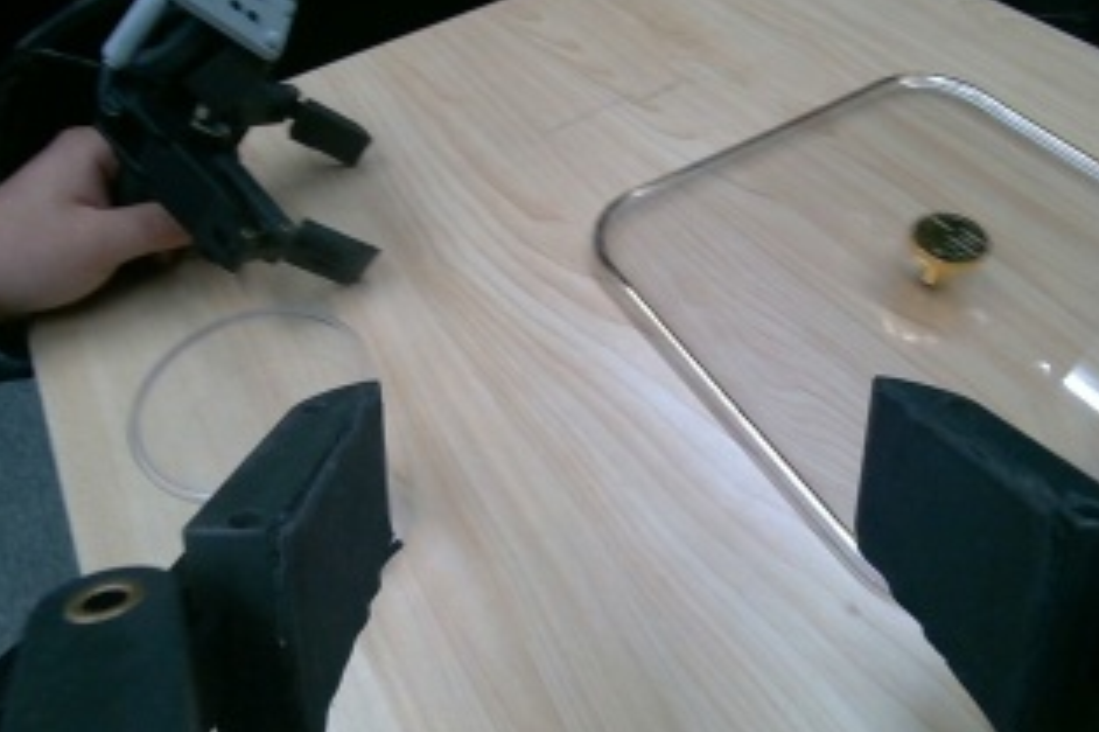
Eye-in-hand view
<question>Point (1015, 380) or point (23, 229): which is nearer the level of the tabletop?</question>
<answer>point (1015, 380)</answer>
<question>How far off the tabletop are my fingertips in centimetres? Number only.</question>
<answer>17.1</answer>
